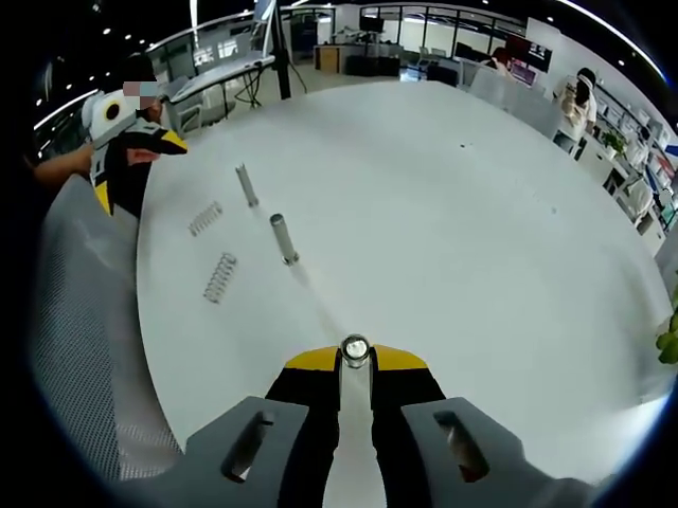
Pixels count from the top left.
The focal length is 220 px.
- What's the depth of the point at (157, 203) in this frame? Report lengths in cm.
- Roughly 28.0 centimeters.
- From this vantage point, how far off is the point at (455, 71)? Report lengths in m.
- Roughly 3.092 meters.
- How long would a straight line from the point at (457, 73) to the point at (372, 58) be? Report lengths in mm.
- Roughly 1849 millimeters.
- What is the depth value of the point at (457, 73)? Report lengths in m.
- Roughly 3.099 meters.
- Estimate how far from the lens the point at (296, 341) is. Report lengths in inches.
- Roughly 6.6 inches.
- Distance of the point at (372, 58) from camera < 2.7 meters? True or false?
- False.
